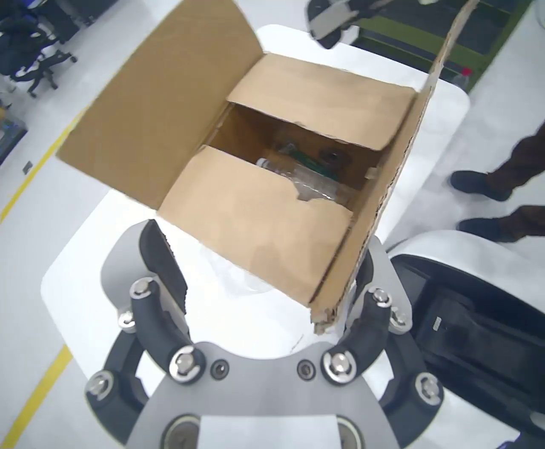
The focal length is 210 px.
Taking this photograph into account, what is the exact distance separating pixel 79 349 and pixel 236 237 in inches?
20.00

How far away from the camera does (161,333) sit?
0.066 m

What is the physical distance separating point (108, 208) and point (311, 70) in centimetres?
55.7

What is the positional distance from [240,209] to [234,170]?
2.23 inches

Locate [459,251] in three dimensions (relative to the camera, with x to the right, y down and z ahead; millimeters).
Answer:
(566, 74, 560)

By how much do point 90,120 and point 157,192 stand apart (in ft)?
0.345

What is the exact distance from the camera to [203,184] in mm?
272

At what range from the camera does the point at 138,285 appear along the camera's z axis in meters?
0.079

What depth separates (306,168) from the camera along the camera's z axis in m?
0.403

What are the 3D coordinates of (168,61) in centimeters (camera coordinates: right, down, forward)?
(-11.5, -19.6, 23.0)

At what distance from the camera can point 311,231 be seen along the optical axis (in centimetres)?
22.4

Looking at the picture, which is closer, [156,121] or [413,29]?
[156,121]

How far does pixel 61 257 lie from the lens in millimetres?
503

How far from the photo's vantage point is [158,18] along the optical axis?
203.6cm

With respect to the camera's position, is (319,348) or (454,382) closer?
(319,348)

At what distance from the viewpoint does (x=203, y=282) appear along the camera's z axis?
409mm

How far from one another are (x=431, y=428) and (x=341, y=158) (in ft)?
2.285

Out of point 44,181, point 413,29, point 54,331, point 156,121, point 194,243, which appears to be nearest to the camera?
point 156,121

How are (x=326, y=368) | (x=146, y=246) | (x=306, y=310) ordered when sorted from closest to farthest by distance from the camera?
(x=326, y=368)
(x=146, y=246)
(x=306, y=310)

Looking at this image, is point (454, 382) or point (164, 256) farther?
point (454, 382)

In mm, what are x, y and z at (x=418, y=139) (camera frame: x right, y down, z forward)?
(313, -178, 399)

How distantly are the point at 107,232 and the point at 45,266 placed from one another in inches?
55.65

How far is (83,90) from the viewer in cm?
186.3
